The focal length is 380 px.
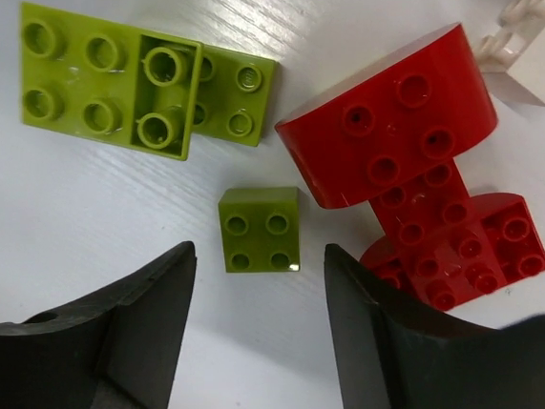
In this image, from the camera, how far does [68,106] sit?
0.323 feet

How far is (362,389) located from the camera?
85 millimetres

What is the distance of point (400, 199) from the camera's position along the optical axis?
0.417 ft

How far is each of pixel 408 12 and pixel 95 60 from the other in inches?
4.27

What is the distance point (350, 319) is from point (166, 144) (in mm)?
66

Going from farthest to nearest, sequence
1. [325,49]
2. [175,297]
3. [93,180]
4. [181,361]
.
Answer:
[181,361] → [93,180] → [325,49] → [175,297]

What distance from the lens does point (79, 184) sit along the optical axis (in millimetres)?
168

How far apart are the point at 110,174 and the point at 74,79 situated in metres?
0.075

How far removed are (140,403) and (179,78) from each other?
0.080 metres

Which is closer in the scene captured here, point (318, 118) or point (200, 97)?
point (318, 118)

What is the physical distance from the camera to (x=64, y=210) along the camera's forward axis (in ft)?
0.568

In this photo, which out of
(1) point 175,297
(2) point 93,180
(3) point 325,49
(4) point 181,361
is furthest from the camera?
(4) point 181,361

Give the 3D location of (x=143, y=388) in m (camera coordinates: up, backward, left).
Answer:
(-0.046, -0.092, 0.032)

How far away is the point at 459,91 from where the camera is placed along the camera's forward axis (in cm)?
10.3

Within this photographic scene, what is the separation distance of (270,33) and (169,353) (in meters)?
0.118

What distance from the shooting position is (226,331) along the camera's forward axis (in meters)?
0.190

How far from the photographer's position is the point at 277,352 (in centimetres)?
19.2

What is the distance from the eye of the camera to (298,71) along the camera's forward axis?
14.5 centimetres

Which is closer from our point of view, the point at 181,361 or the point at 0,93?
the point at 0,93

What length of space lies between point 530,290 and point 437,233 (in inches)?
2.99

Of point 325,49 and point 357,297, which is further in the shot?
point 325,49

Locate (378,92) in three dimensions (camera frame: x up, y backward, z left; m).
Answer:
(0.031, -0.102, -0.029)

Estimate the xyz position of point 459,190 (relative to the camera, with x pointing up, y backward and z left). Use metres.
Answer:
(0.005, -0.127, -0.064)
